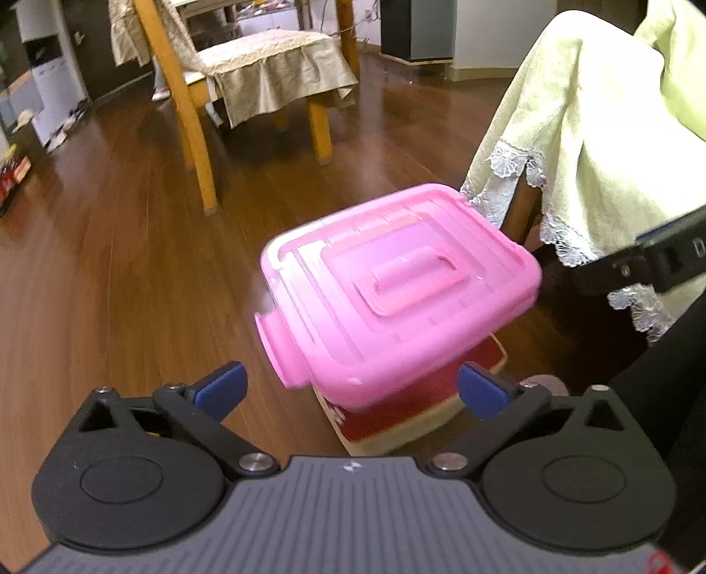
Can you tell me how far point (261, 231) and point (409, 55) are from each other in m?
1.302

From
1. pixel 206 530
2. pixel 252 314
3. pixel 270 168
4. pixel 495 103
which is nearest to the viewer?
pixel 206 530

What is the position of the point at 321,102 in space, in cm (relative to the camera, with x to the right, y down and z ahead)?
(-9.8, -51.6, 81.6)

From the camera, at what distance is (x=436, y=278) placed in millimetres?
290

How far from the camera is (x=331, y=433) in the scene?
0.508 meters

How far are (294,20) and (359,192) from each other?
206.0 centimetres

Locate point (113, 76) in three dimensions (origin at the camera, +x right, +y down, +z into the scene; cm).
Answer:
(-293.7, -254.7, 251.9)

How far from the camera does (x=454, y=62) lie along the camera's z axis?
58.18 inches

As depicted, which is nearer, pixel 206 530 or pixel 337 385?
pixel 206 530

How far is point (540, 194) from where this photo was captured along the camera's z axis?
503 millimetres

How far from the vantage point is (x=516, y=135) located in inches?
16.67

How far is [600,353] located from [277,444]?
0.665m

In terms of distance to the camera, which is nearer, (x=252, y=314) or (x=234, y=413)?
(x=234, y=413)

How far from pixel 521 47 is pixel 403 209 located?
217.6 centimetres

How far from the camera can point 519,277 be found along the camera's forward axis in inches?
10.94

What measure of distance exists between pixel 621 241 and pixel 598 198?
0.232 ft

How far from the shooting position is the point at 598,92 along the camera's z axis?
299 mm

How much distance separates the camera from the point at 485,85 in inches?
60.10

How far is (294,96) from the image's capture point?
0.745 meters

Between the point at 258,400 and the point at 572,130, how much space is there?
0.668 meters

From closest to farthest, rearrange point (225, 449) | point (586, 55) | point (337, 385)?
point (225, 449) < point (337, 385) < point (586, 55)

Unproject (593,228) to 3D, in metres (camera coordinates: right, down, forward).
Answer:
(0.356, -0.087, 0.396)

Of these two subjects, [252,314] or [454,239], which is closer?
[454,239]
